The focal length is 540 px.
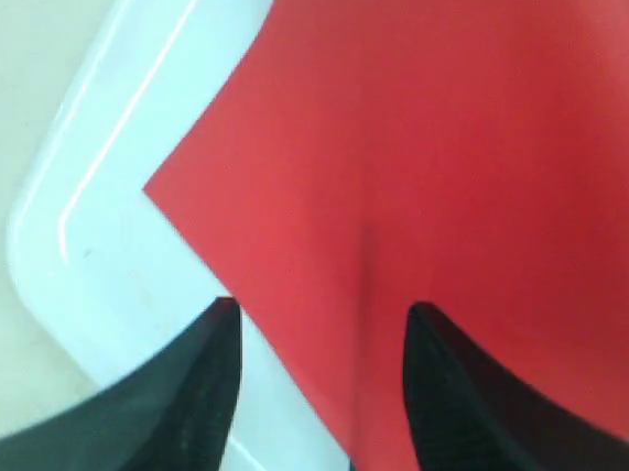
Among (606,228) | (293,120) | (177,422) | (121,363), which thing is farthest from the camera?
(121,363)

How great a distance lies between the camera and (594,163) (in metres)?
0.127

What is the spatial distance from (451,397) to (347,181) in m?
0.077

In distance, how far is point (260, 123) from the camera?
16.2 cm

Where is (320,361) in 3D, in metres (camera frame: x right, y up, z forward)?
(0.002, -0.037, 0.164)

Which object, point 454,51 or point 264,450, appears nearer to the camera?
point 454,51

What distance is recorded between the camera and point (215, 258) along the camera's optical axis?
0.174 metres

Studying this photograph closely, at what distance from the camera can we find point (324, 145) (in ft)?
0.505

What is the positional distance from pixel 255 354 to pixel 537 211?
9.4 cm

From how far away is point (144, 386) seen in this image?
0.080 m

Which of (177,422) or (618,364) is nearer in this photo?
(177,422)

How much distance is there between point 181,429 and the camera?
0.076 m

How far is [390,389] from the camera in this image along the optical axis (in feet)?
0.511

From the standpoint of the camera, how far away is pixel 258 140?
0.162 m

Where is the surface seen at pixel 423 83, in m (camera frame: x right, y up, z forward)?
(0.028, 0.040, 0.139)

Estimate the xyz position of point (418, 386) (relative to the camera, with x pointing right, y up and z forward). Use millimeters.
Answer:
(20, -30, 109)

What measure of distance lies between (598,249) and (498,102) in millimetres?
42

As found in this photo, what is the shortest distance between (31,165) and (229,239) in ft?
0.302

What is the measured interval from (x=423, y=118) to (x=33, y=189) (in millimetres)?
147

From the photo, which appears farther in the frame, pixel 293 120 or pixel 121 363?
pixel 121 363

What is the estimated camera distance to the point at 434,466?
99mm

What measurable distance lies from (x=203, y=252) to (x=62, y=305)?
69 millimetres

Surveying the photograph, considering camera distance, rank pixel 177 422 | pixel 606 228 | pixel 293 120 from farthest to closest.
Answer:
pixel 293 120 > pixel 606 228 > pixel 177 422
